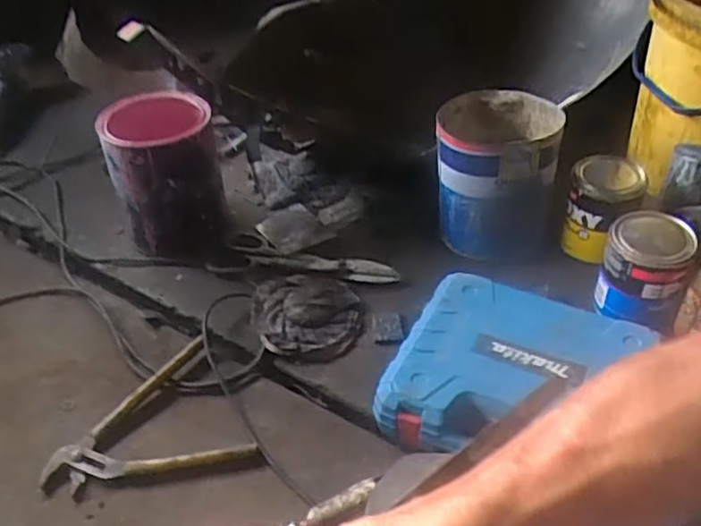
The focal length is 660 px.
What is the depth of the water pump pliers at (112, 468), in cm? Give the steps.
Opposite edges: (40, 488), (202, 336)
Physical size parallel to the image plane ~ 25.9 cm
Apparent size = sqrt((202 - 40)**2 + (488 - 336)**2) = 222 px
Depth = focal length * physical size / apparent size = 660 * 25.9 / 222 = 77.0 cm
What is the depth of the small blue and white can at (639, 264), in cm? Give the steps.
Opposite edges: (663, 212), (629, 321)
Physical size parallel to the image plane ~ 14.8 cm
Apparent size = sqrt((663 - 629)**2 + (321 - 212)**2) = 114 px
Depth = focal length * physical size / apparent size = 660 * 14.8 / 114 = 85.7 cm
